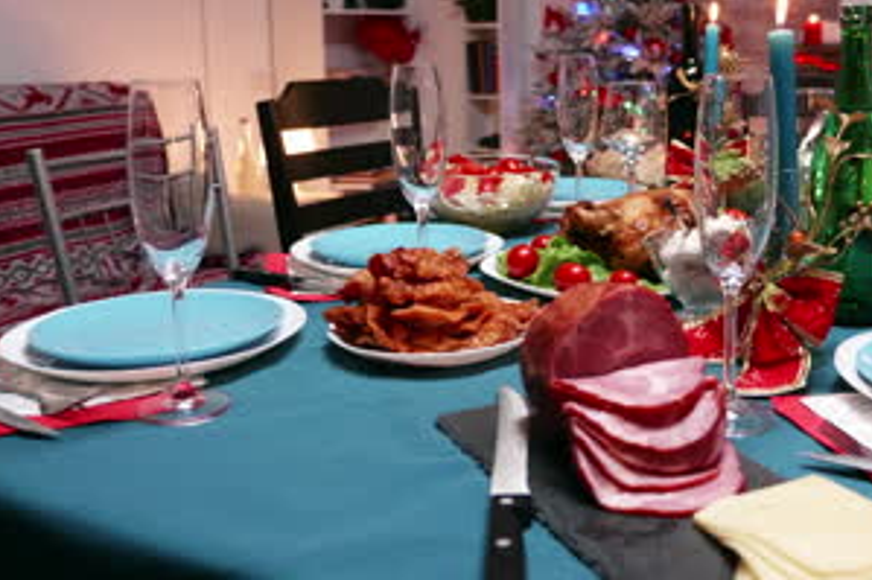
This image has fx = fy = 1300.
**Question:** I want the one farther from the camera, the green glass bottle at column 858, row 170 or the wine glass at column 736, row 208.
**Answer:** the green glass bottle

**Question:** What's the wine glass at column 736, row 208's width?
**Answer:** 5.7 cm

**Question:** Tell me the actual length of the wine glass at column 736, row 208.
**Answer:** 26.0 cm

